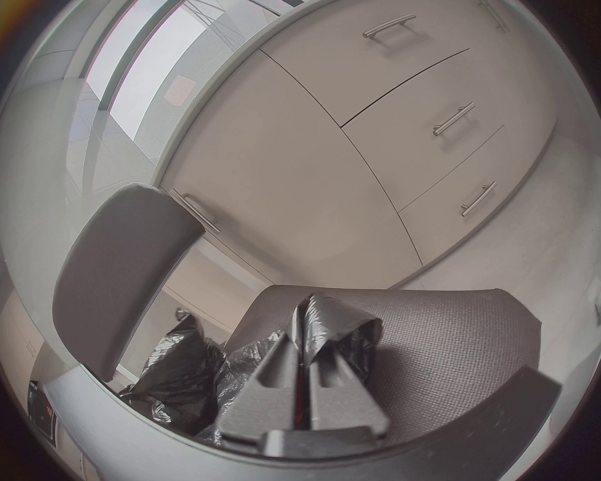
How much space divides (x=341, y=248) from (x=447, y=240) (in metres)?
0.324

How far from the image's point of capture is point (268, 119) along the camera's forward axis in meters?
0.247

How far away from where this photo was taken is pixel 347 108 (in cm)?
23.2

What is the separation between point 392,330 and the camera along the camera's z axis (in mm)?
93

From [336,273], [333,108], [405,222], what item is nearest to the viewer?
[333,108]

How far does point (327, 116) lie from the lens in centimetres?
24.2

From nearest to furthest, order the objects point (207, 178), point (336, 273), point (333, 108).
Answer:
point (333, 108), point (207, 178), point (336, 273)

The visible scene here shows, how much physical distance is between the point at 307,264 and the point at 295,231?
9.8cm

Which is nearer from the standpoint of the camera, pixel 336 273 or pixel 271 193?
pixel 271 193

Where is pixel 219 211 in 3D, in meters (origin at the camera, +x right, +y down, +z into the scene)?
(-0.184, -0.066, 0.342)

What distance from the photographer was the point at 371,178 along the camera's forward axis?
0.976 feet

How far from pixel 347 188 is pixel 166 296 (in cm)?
77.2

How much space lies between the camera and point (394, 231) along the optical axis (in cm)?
35.7

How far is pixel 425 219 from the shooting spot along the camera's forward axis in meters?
0.337

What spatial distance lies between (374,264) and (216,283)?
47.1cm

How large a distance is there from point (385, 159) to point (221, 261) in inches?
14.87

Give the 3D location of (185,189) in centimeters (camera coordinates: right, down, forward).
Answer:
(-26.6, -11.8, 31.4)

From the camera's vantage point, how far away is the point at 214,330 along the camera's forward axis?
59.8cm

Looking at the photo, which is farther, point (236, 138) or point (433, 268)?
point (433, 268)

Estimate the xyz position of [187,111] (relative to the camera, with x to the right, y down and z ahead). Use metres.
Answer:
(-0.217, -0.247, 0.216)

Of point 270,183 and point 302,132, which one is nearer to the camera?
point 302,132

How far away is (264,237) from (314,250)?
4.86 inches

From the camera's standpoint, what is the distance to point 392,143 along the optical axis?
259 mm
